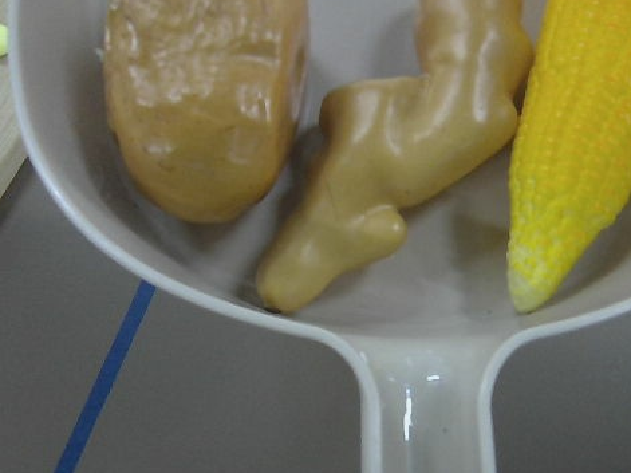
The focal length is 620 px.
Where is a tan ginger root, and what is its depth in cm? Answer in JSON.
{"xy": [405, 136], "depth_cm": 17.0}
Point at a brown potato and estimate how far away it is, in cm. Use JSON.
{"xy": [202, 70], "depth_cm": 14.9}
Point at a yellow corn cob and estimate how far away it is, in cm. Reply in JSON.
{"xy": [610, 55], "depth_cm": 16.4}
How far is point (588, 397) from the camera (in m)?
0.38
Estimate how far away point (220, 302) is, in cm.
12.9
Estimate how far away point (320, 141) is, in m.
0.19
